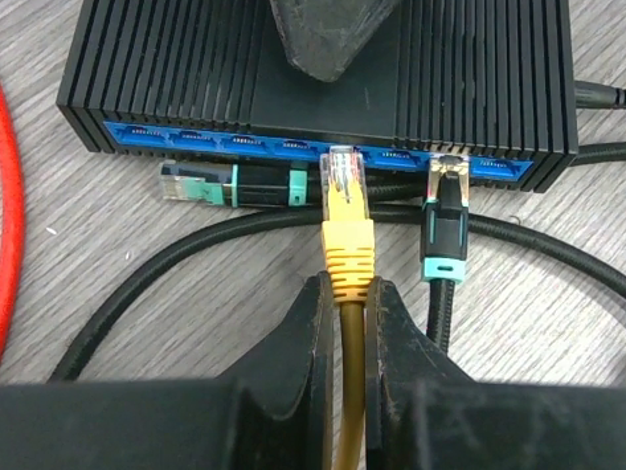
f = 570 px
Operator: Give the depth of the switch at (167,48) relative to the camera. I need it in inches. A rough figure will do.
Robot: 6 inches.
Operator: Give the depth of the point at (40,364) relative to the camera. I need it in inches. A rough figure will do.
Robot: 7 inches.
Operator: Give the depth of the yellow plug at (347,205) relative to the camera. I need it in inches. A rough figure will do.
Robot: 6 inches.
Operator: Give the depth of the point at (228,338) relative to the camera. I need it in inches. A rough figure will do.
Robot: 7 inches.
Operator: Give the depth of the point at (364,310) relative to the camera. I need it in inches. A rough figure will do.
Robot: 6 inches.
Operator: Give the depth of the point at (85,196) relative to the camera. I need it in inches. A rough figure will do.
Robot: 7 inches.
